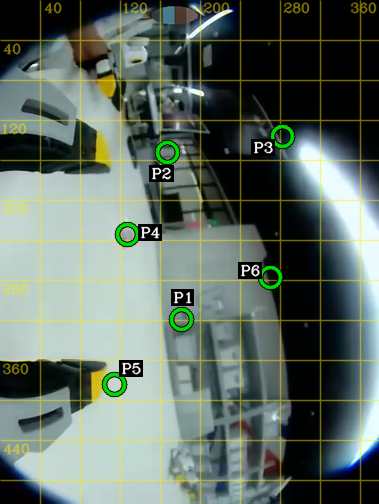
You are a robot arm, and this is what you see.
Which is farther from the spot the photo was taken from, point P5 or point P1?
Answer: point P1
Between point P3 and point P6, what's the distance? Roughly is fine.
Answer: 2.5 m
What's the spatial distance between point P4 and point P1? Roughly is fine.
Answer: 2.4 m
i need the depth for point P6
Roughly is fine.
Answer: 2.8 m
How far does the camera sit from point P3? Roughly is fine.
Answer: 1.7 m
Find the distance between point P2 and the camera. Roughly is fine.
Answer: 4.5 m
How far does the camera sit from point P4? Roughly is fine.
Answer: 0.4 m
